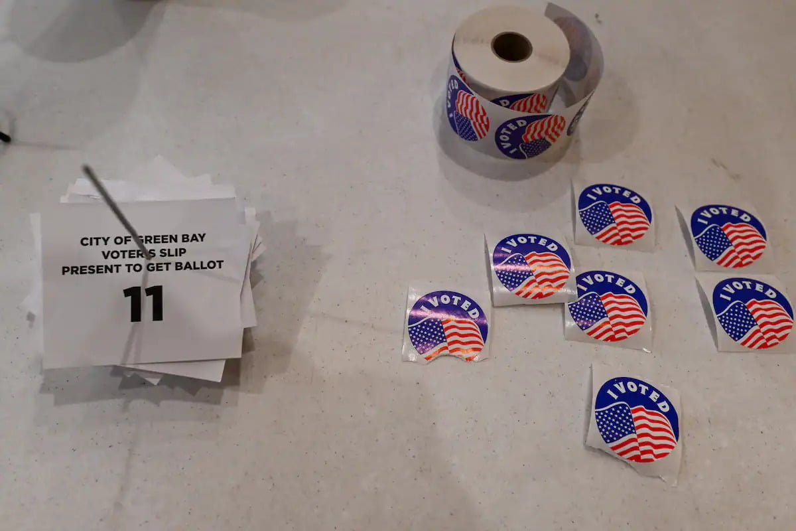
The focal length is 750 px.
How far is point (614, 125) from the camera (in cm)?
57.5
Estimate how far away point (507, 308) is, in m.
0.505
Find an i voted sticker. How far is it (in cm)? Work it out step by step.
Position in the image: (636, 419)
Edges: (601, 384), (668, 454)
Apparent span = √((668 − 601)² + (454 − 384)²) = 97 px
Actual span ≈ 6.0 cm
Distance = focal length × actual span ÷ apparent span = 750 × 6.0 ÷ 97 = 46.4 cm
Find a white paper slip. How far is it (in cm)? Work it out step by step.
Position in the image: (142, 289)
Edges: (43, 299), (245, 268)
Apparent span = √((245 − 43)² + (299 − 268)²) = 204 px
Actual span ≈ 12.0 cm
Distance = focal length × actual span ÷ apparent span = 750 × 12.0 ÷ 204 = 44.1 cm
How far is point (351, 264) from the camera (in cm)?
51.4
